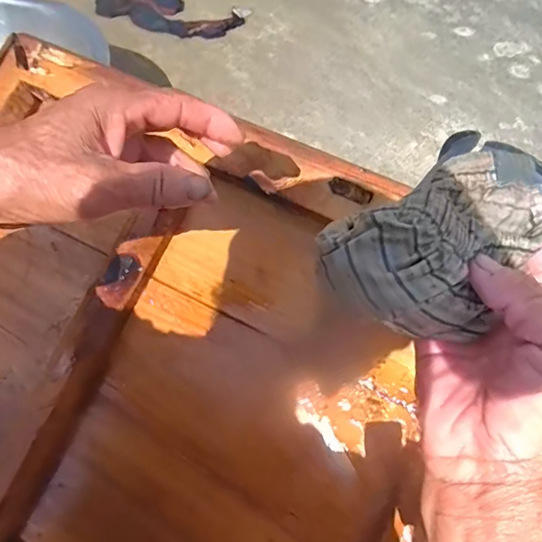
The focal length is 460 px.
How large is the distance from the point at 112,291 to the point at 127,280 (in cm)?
1.5

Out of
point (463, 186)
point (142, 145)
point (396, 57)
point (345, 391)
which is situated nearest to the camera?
point (463, 186)

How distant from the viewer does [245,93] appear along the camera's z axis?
818 mm

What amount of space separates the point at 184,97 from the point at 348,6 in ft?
3.06

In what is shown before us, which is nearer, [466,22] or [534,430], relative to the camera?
[534,430]

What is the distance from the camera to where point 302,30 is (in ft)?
3.11

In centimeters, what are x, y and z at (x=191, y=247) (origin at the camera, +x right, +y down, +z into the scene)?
(-7.2, -2.2, 42.4)

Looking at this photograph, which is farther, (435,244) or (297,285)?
(297,285)

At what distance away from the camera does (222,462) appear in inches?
15.62

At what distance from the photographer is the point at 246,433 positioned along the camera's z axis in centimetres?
39.2

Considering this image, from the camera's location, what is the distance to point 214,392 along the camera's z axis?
0.40m

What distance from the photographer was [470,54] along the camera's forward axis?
2.979 ft

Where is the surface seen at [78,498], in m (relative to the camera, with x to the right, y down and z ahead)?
(-0.171, 0.202, 0.414)

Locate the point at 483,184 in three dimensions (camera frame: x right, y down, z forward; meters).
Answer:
(0.100, -0.040, 0.211)

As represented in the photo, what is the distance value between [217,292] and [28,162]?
223 mm

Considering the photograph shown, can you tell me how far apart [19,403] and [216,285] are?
0.676 feet

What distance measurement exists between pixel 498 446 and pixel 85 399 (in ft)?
1.16

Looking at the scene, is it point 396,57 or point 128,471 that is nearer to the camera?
point 128,471

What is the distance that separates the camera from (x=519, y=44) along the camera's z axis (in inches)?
36.46

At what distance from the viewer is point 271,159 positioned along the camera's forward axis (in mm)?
399

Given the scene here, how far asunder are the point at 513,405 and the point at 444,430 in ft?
0.11

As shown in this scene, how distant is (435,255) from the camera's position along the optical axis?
18.6 centimetres

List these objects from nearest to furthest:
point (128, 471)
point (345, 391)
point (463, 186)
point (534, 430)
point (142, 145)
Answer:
1. point (534, 430)
2. point (463, 186)
3. point (142, 145)
4. point (345, 391)
5. point (128, 471)
